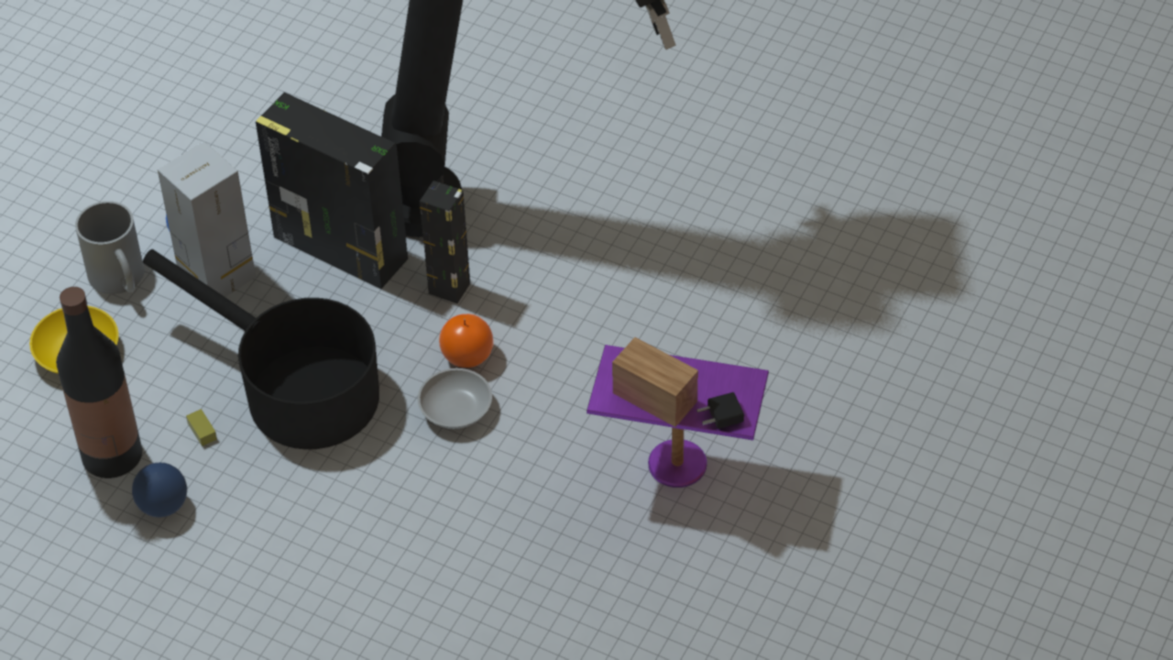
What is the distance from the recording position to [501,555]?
3.303 m

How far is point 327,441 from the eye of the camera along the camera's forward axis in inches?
133.95

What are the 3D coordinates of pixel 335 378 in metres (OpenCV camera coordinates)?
(-0.317, 0.061, 3.478)

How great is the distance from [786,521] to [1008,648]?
1.021 feet

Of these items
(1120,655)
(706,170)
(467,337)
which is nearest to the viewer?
(1120,655)

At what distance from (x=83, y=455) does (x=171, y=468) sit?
0.125 metres

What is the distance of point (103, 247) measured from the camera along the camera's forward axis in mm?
3511

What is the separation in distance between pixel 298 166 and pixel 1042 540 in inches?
40.84

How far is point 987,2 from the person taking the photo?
12.790ft

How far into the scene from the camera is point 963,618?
3232 mm

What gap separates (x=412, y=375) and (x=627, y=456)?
301 millimetres

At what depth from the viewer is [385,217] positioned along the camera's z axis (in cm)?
349.9

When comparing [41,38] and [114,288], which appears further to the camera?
[41,38]

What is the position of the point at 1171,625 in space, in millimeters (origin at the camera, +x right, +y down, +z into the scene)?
(685, 346, 3220)

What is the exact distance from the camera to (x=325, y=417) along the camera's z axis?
3365mm

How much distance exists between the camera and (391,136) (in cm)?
352.1

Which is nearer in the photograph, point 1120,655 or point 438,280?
point 1120,655
